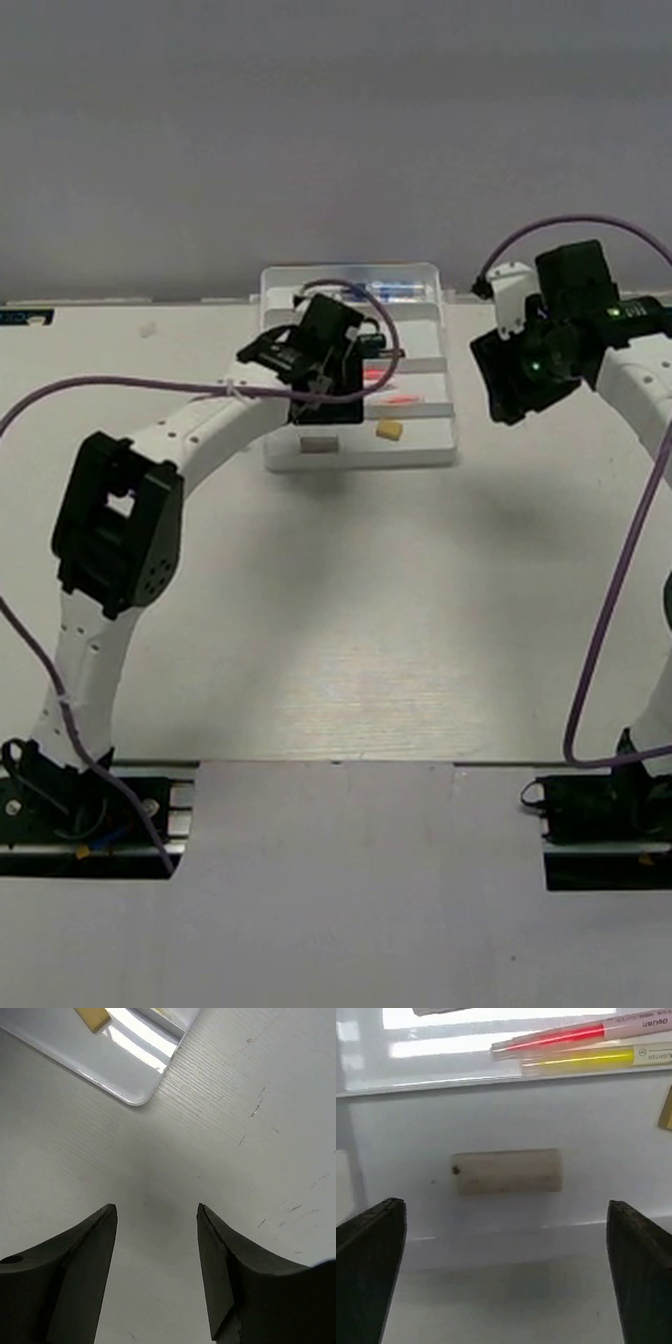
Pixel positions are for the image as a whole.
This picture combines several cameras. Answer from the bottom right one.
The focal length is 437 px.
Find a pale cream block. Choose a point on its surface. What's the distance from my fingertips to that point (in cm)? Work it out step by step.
Where the fingertips would meet: pixel (503, 1209), depth ≈ 14.9 cm
Pale cream block: pixel (506, 1171), depth ≈ 22.2 cm
Ahead = object depth − fingertip depth = 22.2 − 14.9 = 7.3 cm
Right of the fingertips ≈ -0.1 cm
Down from the fingertips ≈ -1.1 cm
Total distance = √(ahead² + right² + down²) = √(7.3² + (-0.1)² + (-1.1)²) = 7.4 cm
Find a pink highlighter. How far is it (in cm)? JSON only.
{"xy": [650, 1021], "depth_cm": 20.5}
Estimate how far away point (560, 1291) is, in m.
0.238
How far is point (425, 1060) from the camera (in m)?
0.209
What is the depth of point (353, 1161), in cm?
21.7
